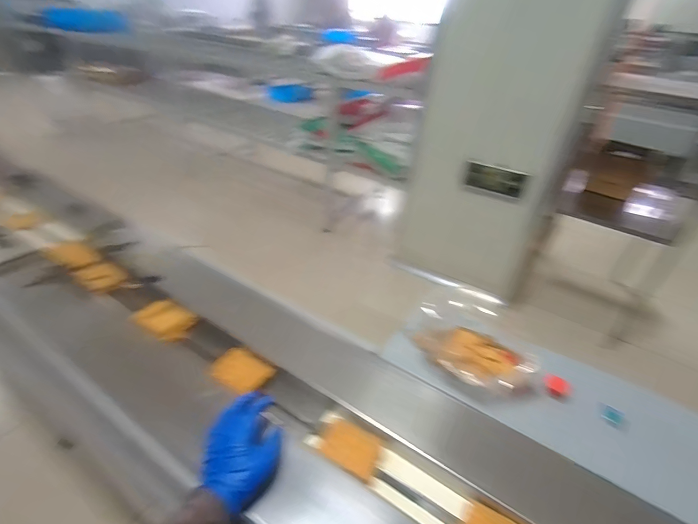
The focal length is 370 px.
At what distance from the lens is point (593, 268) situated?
2.404 meters

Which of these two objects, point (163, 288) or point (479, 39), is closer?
point (163, 288)

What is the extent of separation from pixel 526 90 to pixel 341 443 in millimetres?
1612

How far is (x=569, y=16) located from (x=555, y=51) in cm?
11.7

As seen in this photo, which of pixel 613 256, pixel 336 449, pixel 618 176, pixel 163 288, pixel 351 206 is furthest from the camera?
pixel 351 206

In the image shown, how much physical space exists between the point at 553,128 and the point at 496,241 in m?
0.641

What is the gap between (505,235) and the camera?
198.3 centimetres

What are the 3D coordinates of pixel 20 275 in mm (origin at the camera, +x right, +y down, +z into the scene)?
(-718, 29, 812)

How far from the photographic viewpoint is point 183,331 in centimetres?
76.1

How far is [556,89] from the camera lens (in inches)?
59.55

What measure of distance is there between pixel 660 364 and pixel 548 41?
160.9cm

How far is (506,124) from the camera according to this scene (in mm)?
1703

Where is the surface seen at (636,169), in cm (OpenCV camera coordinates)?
(152.5, -48.9, 197.0)

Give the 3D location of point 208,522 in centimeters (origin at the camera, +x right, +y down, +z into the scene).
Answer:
(-15.6, 28.7, 41.1)

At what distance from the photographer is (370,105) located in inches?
94.34

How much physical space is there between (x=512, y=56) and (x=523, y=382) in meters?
1.419

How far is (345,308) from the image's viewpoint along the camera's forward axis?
151.2 cm

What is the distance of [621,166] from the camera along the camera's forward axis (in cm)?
202.2

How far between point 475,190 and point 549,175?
38.1 centimetres

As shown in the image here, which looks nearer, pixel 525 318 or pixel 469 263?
pixel 469 263

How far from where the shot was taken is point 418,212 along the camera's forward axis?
7.174ft

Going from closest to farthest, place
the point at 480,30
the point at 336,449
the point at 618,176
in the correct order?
the point at 336,449
the point at 480,30
the point at 618,176
